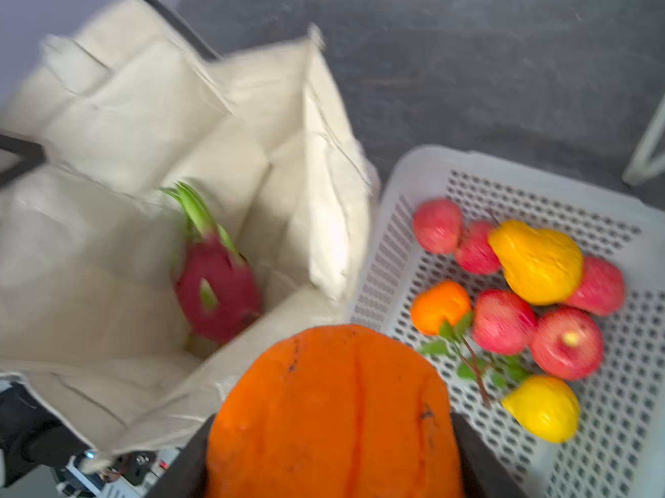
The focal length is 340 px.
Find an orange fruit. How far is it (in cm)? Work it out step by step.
Position in the image: (336, 436)
Endpoints: (209, 439), (455, 439)
Apparent size = 455 - 209 = 246 px
Physical size ≈ 5.5 cm
Depth = focal length × physical size / apparent size = 340 × 5.5 / 246 = 7.6 cm
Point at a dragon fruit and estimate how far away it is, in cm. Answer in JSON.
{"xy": [215, 289], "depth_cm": 37.7}
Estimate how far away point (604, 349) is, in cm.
32.6
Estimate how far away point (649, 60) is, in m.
0.401
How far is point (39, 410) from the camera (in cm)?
37.1
